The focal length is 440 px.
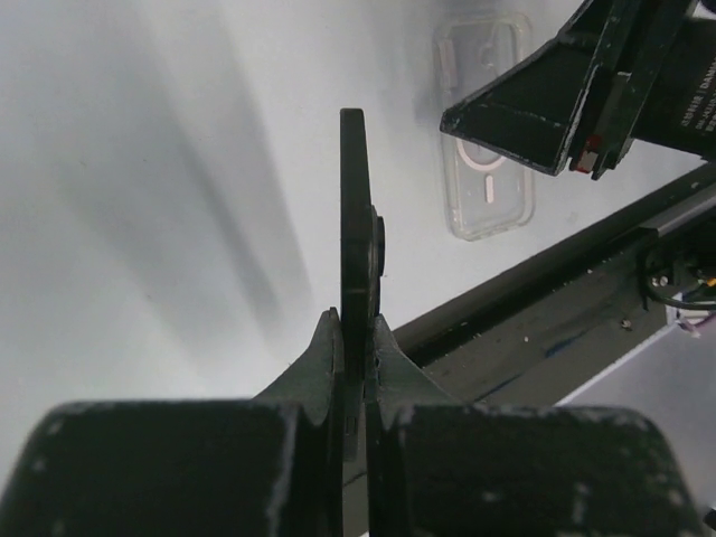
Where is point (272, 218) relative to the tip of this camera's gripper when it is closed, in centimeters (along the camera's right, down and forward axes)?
(-5.3, -5.0, 11.8)

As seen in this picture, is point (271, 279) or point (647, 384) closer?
point (271, 279)

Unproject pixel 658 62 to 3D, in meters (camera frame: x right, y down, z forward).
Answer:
(0.129, -0.091, 0.188)

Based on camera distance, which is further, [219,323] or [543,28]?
[543,28]

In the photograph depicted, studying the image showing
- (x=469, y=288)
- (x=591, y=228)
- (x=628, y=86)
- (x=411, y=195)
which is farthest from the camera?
(x=591, y=228)

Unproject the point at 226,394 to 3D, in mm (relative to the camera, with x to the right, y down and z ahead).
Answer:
(-88, 79, 282)

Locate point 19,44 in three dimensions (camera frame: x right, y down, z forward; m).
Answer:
(-0.155, -0.103, 0.196)

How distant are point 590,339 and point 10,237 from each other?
45.7 cm

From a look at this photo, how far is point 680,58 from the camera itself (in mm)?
193

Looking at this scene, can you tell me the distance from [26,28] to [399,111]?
19.8 cm

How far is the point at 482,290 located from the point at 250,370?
19.3cm

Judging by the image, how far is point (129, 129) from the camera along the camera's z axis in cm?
22.2

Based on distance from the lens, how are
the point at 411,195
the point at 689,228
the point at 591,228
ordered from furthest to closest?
the point at 689,228
the point at 591,228
the point at 411,195

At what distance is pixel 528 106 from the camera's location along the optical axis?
0.23 meters

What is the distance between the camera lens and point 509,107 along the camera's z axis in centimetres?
23.8

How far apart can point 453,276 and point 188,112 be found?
8.48 inches

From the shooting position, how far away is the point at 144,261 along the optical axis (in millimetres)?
241

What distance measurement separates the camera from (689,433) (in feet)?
1.88

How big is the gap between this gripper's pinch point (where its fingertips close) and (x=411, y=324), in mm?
190

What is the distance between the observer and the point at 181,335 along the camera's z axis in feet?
0.85

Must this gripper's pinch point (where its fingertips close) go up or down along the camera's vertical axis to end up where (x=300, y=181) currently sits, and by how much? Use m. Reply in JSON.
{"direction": "up", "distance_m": 0.073}

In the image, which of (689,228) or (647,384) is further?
(647,384)

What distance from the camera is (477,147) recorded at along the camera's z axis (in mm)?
319

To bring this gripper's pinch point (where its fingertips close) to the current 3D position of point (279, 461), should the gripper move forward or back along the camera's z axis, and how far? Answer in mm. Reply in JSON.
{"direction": "back", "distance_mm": 116}

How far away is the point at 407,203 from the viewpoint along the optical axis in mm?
306

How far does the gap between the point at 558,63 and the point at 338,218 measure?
0.494ft

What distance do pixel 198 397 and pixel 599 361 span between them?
38.2 cm
